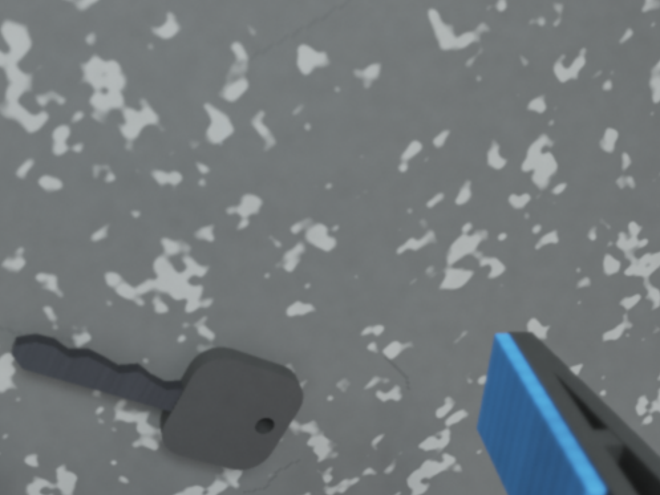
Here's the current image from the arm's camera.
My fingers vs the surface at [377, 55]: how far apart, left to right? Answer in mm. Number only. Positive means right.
29
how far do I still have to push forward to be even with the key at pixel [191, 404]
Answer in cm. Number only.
3.2
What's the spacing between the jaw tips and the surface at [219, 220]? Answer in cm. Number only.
3.8
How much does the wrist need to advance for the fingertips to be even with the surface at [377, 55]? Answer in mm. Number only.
42
